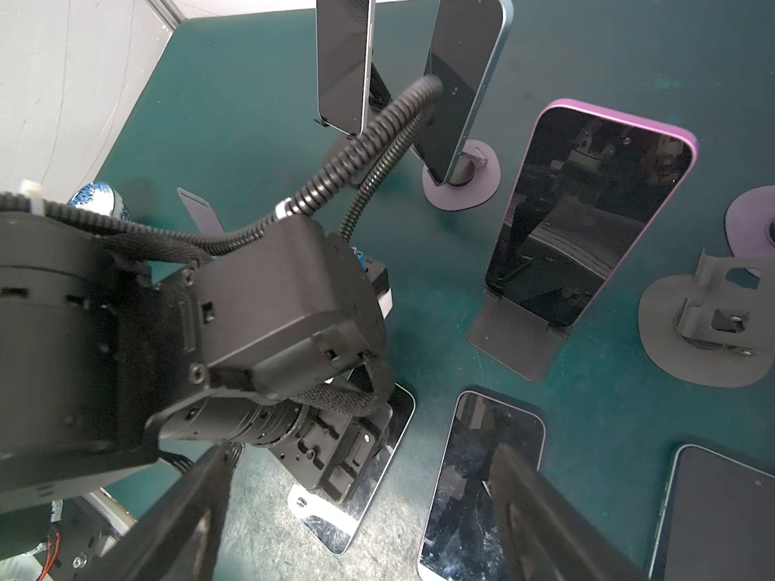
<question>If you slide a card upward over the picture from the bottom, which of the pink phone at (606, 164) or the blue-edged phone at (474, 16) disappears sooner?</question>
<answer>The pink phone</answer>
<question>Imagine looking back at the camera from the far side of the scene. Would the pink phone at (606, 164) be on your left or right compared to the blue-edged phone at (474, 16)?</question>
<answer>Left</answer>
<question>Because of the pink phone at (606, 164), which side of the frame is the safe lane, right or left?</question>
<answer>Left</answer>
